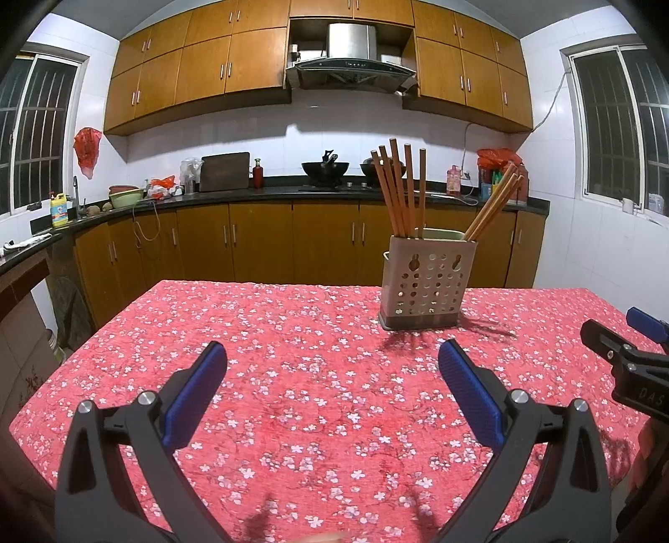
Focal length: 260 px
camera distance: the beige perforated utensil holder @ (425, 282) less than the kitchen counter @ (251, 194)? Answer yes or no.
yes

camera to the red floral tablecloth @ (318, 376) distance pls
~27.8 cm

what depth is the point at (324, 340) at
~34.7 cm

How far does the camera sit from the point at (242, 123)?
~168.7 cm

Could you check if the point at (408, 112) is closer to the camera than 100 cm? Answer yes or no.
no

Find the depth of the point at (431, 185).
~192.0 cm

